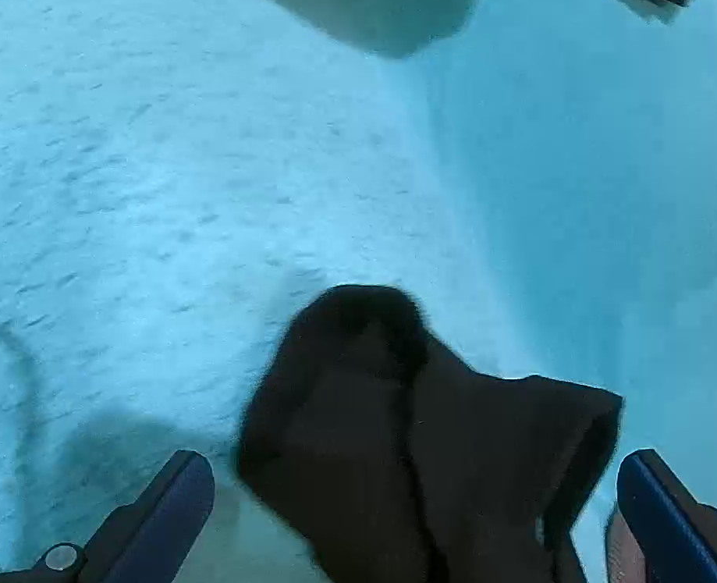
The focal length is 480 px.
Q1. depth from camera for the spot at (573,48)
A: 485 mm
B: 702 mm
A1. A

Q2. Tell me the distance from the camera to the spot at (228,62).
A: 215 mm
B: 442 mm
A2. A

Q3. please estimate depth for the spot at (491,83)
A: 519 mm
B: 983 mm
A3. A

